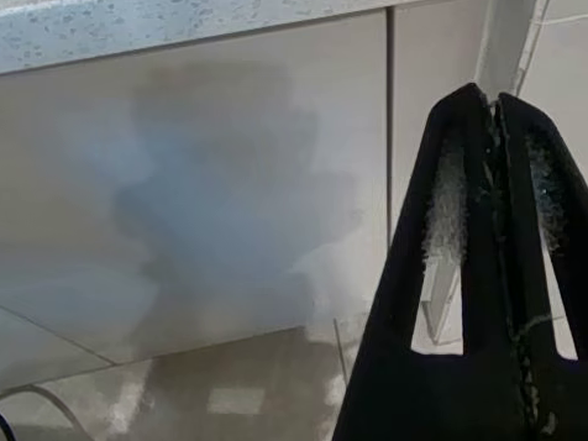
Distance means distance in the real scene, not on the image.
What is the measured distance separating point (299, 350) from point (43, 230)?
0.607 m

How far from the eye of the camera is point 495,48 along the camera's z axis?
16.40 inches

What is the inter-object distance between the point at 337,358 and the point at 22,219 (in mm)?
651

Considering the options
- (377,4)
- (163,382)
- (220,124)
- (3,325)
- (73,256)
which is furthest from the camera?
(163,382)

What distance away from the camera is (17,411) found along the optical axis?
1151mm

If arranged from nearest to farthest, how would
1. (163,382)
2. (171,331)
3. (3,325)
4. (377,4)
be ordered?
(377,4) < (3,325) < (171,331) < (163,382)

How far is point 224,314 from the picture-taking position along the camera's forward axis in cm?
95.8

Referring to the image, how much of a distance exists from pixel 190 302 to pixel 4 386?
1.223 ft

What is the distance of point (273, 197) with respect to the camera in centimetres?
61.3

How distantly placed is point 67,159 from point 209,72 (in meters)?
0.126

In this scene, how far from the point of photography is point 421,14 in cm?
39.4

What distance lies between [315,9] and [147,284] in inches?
19.30

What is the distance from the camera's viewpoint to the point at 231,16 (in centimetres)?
34.1

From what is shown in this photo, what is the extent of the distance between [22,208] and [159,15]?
265 millimetres

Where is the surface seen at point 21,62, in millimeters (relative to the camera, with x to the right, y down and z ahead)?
(-113, -67, 350)

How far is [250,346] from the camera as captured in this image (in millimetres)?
1157

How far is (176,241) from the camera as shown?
68.0cm

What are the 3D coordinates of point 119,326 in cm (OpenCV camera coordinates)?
(-18.7, 11.4, 92.5)

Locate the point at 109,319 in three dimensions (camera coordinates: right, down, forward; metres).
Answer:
(-0.189, 0.101, 0.883)

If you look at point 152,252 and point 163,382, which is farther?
point 163,382

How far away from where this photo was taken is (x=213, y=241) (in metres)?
0.698

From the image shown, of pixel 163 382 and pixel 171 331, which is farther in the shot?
pixel 163 382

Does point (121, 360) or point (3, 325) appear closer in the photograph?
point (3, 325)
